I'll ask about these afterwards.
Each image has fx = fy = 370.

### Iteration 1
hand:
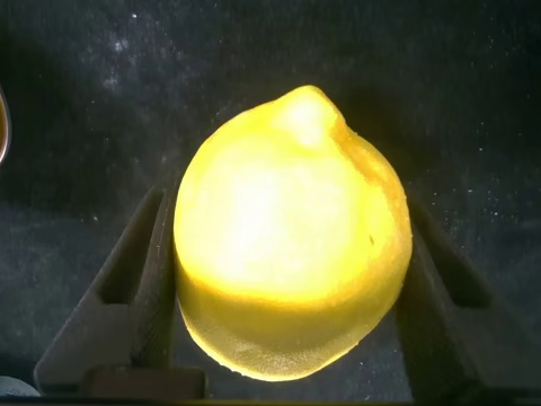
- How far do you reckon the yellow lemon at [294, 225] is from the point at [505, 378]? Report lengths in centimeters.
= 5.1

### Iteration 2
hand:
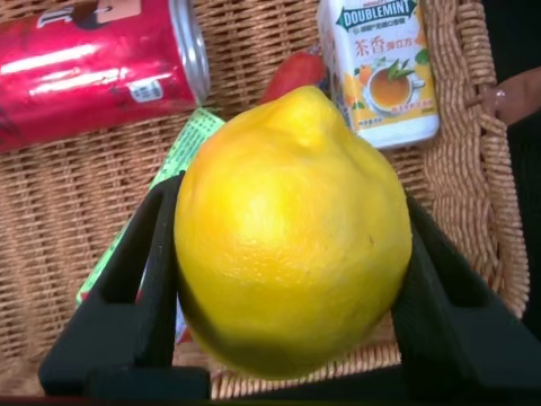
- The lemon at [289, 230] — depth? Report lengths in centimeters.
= 7.9
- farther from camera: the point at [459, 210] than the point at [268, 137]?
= yes
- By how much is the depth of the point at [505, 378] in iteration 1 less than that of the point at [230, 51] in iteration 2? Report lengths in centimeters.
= 14.4
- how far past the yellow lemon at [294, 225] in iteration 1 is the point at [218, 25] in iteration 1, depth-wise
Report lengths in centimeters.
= 2.3

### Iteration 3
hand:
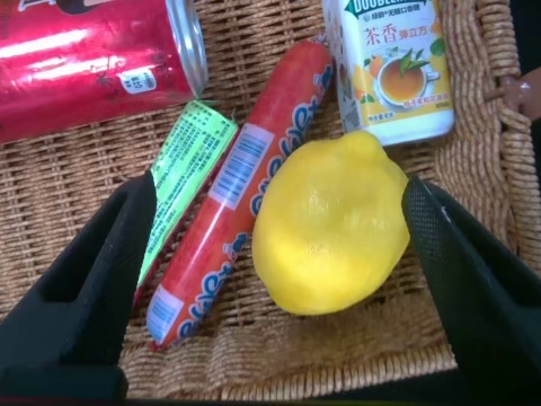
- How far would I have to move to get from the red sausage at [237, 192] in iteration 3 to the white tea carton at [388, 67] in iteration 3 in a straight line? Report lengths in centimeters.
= 8.8
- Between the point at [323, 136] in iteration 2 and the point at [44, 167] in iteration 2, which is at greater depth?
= point at [44, 167] in iteration 2

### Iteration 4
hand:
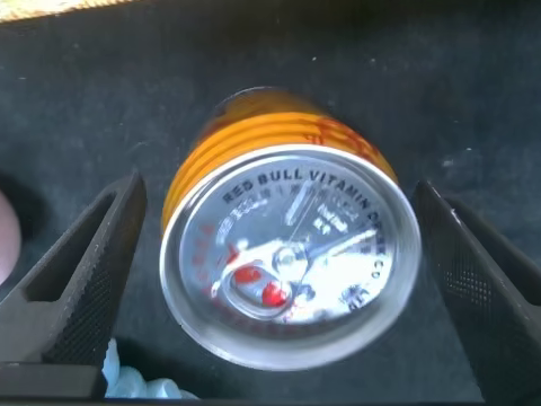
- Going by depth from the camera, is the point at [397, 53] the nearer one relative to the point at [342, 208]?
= no
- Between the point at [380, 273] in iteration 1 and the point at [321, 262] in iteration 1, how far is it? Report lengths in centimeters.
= 1.7
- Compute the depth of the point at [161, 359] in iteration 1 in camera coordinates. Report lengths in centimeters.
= 9.2

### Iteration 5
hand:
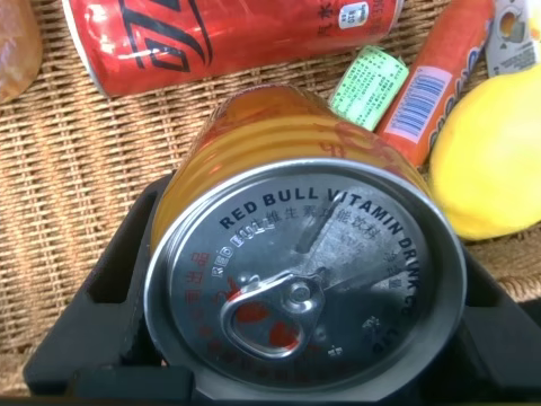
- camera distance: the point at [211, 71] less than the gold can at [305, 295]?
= no
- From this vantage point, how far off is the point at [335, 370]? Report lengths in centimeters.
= 8.1
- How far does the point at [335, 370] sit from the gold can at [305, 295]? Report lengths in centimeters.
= 2.0

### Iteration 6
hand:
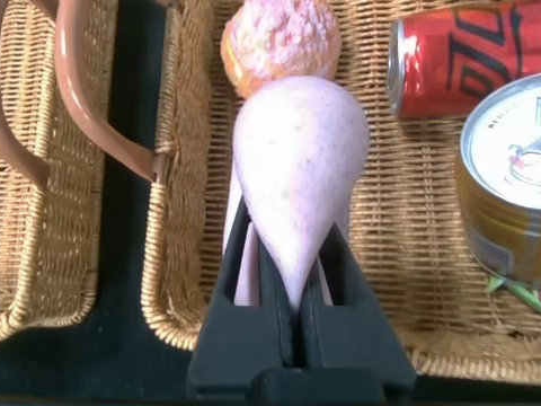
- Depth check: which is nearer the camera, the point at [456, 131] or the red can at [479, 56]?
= red can at [479, 56]
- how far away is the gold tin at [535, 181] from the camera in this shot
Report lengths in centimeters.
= 13.5
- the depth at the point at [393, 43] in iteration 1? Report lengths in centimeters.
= 10.5
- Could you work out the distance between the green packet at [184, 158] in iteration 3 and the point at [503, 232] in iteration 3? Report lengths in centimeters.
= 14.8
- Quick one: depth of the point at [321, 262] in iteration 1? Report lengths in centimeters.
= 8.2
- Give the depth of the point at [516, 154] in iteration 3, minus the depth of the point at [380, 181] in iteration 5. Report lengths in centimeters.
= 8.1
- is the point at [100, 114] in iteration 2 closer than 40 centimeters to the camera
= yes
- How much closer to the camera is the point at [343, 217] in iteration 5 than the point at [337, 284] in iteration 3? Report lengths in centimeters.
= 7.6
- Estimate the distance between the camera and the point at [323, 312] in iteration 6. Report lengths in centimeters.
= 7.7
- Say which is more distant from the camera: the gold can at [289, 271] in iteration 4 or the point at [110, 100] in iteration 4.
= point at [110, 100] in iteration 4
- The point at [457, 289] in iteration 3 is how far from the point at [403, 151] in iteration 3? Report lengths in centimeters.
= 12.7
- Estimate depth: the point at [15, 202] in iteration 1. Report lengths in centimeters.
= 13.7
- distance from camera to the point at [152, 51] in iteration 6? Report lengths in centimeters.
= 29.7
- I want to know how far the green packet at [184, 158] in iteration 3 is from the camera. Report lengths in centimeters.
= 18.3
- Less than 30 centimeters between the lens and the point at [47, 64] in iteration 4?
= yes
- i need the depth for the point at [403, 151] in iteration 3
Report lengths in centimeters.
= 20.9
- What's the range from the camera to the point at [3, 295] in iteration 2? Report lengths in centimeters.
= 21.7
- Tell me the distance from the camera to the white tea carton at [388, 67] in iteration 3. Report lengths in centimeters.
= 16.5
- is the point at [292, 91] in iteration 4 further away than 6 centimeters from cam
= yes
